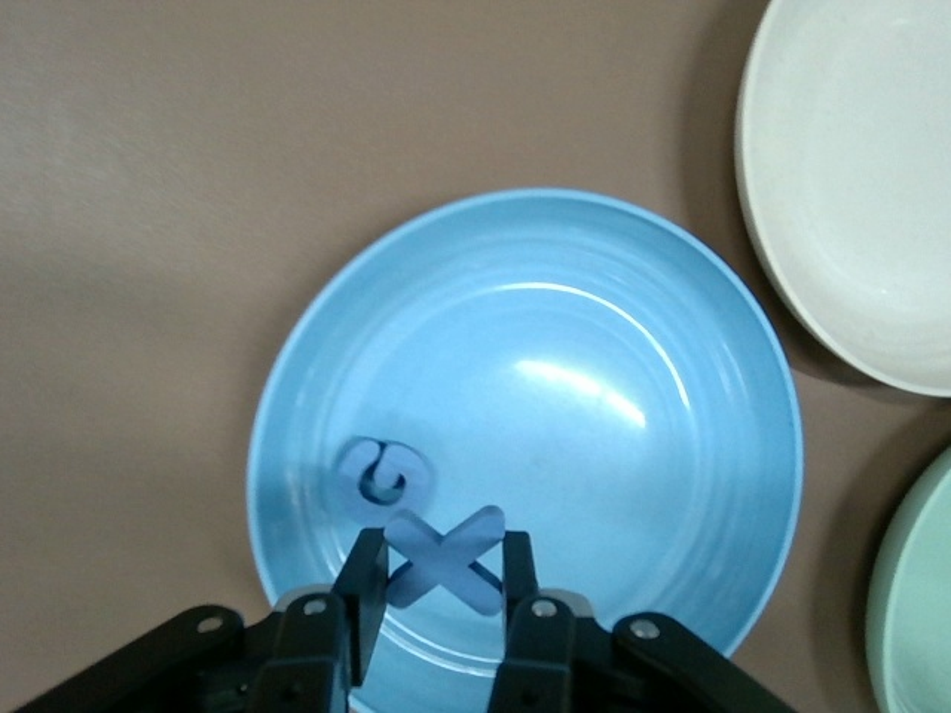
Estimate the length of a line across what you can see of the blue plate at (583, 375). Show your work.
True span: about 19.3 cm
Edges: (269, 378), (802, 439)
Span in pixels = sqrt((802 - 269)^2 + (439 - 378)^2) = 536 px
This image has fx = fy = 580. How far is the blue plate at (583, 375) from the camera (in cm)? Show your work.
Distance = focal length * true span / span in pixels = 580 * 19.3 / 536 = 20.9 cm
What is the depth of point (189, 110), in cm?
19.2
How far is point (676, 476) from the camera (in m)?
0.229
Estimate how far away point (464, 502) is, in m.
0.213
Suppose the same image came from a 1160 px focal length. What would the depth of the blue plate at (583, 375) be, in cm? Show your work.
Distance = focal length * true span / span in pixels = 1160 * 19.3 / 536 = 41.8 cm
